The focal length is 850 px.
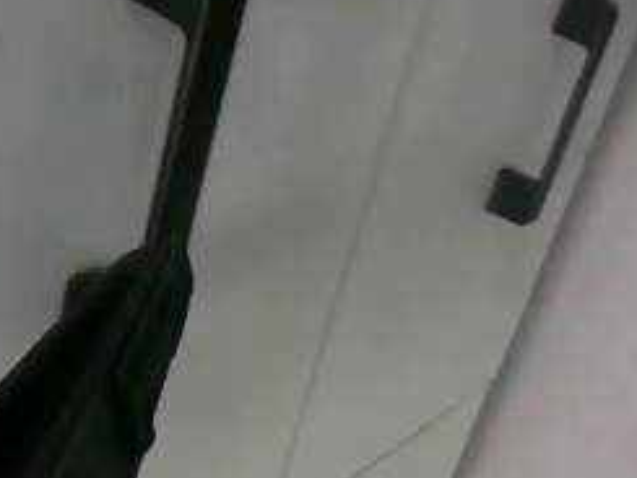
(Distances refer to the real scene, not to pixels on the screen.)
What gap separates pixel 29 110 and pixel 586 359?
1.500 ft

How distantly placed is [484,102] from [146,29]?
0.445 ft

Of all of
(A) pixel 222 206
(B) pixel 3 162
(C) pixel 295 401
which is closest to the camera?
(B) pixel 3 162

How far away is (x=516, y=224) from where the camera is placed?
338mm

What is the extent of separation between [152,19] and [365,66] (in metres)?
0.066

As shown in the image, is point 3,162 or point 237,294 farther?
point 237,294

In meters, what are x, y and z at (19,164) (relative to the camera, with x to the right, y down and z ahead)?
(-0.051, -0.012, 0.161)

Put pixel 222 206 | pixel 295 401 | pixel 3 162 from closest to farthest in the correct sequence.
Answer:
pixel 3 162 → pixel 222 206 → pixel 295 401

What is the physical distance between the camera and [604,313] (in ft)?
1.738

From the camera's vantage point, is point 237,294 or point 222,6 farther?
point 237,294

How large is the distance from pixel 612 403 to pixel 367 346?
0.999 ft

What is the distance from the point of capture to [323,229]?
23.8 cm

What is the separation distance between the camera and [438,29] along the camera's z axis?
9.20 inches

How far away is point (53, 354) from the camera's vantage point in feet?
0.334

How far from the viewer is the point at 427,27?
230 millimetres

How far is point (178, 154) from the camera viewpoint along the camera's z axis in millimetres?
181

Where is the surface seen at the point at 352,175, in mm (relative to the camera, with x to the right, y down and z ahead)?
(10, -17, 236)

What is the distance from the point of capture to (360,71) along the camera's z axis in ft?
0.712

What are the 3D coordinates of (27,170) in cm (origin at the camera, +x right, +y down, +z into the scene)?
(-5.1, -1.2, 16.3)

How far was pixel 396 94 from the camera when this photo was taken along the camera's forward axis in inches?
9.22

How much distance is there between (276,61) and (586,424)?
432mm

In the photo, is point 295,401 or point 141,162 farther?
point 295,401
